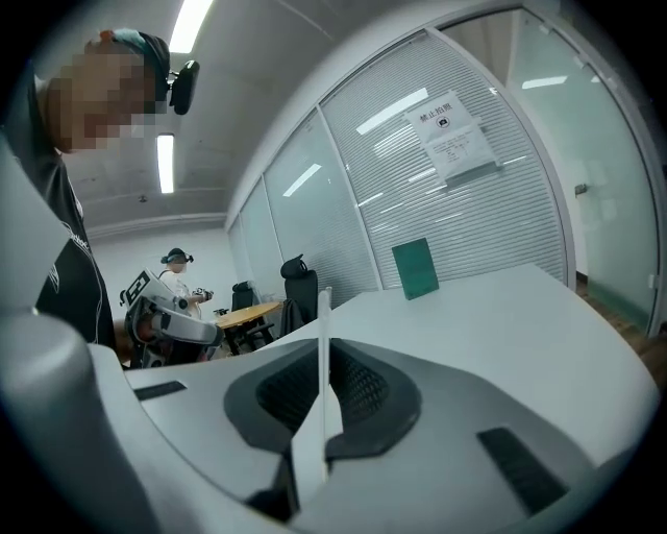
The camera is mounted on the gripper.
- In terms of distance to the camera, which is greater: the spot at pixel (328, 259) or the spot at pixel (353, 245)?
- The spot at pixel (328, 259)
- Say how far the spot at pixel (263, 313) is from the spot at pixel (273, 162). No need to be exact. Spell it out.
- One hundred seventy-six centimetres
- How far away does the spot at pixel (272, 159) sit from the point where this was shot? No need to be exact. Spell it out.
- One hundred sixty-five centimetres
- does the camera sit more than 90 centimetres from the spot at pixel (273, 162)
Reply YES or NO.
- YES
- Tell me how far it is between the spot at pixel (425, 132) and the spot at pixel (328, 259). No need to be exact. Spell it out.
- One hundred twelve centimetres
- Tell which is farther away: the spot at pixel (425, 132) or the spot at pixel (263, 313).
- The spot at pixel (263, 313)
